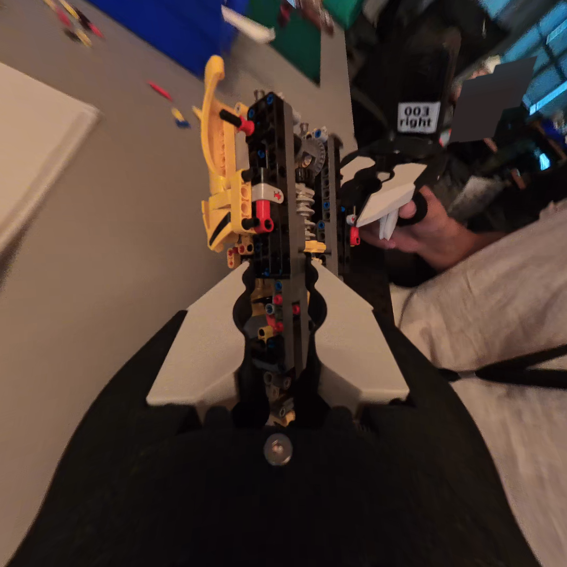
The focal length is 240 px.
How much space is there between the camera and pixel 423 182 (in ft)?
0.67

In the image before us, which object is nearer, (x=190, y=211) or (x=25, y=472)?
(x=25, y=472)

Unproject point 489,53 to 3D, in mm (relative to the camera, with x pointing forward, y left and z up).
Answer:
(788, -682, 764)

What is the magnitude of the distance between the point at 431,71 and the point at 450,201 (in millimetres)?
3816

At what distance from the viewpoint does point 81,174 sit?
0.20 metres

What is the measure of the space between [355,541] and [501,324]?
1.134 ft

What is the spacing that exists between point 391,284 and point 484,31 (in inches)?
39.57

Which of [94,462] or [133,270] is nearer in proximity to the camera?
[94,462]

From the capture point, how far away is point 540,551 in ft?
0.62

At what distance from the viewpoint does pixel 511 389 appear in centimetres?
24.3

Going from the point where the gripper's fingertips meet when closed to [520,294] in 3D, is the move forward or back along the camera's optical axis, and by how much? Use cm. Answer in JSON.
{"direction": "forward", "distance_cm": 12.6}

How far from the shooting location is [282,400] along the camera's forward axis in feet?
0.50

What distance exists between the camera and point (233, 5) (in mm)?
399

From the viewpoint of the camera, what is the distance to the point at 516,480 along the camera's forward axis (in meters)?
0.21

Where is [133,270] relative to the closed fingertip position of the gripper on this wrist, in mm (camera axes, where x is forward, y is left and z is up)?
(42, 123, -4)

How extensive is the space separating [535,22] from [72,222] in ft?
25.28

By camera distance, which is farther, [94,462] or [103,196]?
[103,196]

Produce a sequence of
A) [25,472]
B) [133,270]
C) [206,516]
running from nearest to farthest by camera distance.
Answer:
[206,516], [25,472], [133,270]

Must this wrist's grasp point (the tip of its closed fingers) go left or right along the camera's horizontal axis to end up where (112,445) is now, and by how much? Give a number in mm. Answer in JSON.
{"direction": "left", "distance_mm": 39}

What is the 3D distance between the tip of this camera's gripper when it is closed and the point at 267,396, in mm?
89

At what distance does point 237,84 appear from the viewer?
386 mm

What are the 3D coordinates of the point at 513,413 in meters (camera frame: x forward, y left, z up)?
(0.235, -0.227, -0.129)

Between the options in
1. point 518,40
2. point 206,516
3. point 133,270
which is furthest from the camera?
point 518,40

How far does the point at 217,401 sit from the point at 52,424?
0.15m

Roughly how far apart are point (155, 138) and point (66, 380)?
0.24 metres

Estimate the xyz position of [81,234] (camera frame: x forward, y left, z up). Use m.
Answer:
(0.186, 0.158, 0.038)

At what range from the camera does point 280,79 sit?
479 millimetres
